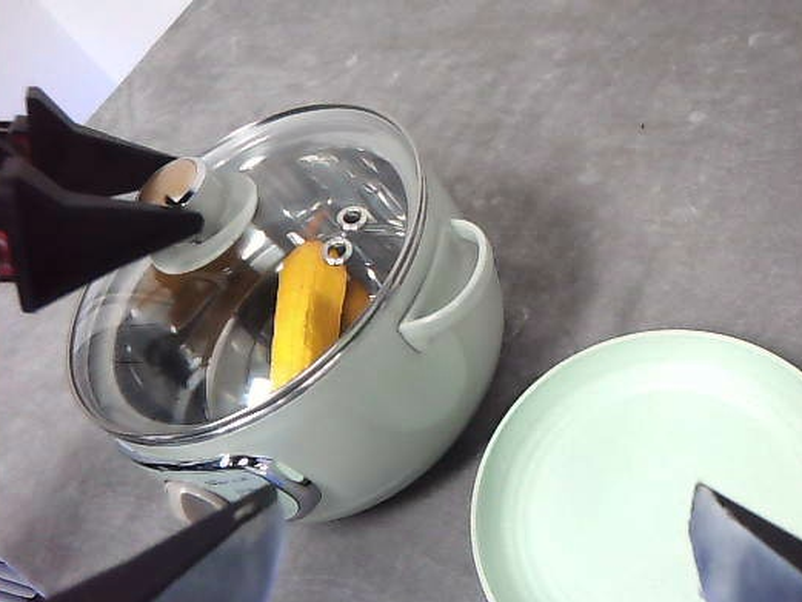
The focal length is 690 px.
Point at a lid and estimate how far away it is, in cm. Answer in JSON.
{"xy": [173, 331], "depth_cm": 44.9}
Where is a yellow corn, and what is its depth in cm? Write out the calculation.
Location: (310, 284)
Edges: (276, 312), (339, 319)
Size in pixels = sqrt((339 - 276)^2 + (319 - 312)^2) = 63 px
Physical size ≈ 4.0 cm
Distance = focal length * physical size / size in pixels = 690 * 4.0 / 63 = 43.8 cm
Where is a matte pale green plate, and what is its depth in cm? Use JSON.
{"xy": [593, 465], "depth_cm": 39.9}
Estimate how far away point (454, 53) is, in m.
0.686
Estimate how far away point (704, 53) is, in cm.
54.9
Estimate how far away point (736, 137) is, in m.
0.491
